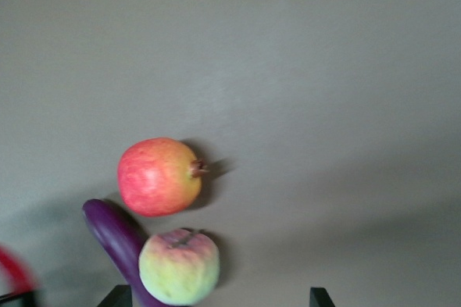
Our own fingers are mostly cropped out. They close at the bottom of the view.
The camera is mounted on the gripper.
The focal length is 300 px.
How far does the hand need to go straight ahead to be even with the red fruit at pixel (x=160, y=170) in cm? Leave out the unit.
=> 11.7
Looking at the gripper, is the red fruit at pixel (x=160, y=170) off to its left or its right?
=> left
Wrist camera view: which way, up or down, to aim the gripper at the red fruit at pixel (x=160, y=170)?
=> up
